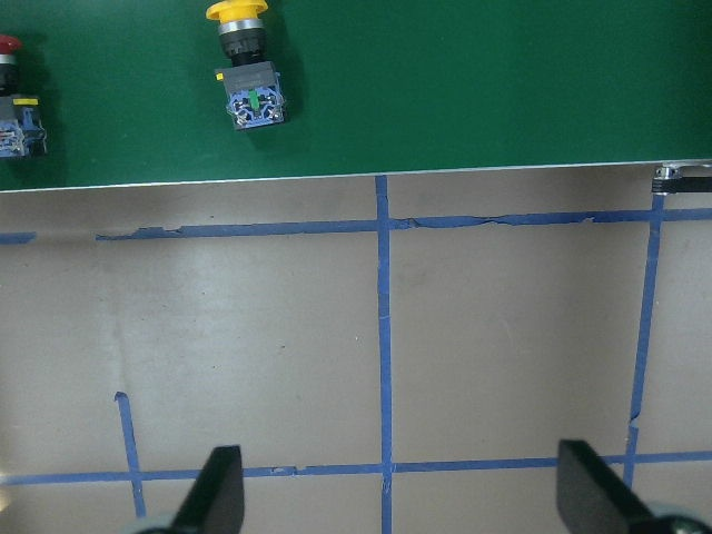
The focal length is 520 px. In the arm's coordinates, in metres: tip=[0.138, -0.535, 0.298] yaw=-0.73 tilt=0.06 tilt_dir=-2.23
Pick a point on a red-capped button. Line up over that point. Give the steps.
Red-capped button: at (11, 45)
Where the gripper would land: (370, 273)
Error right in the picture ≈ -0.240 m
Error up in the picture ≈ 0.176 m
Picture right, in the arm's axes = (cos(yaw), sin(yaw)) = (cos(-0.73), sin(-0.73)) = (0.745, -0.667)
Picture up, in the arm's axes = (-sin(yaw), cos(yaw)) = (0.667, 0.745)
Move = error right × picture right + error up × picture up = -0.240 × (0.745, -0.667) + 0.176 × (0.667, 0.745) = (-0.061, 0.291) m
New position = tip + move = (0.138, -0.535) + (-0.061, 0.291) = (0.077, -0.244) m
Distance to move = √((-0.061)² + 0.291²) = 0.297 m
Lined up before moving (within 0.02 m)? 0.297 ≥ 0.02, so no
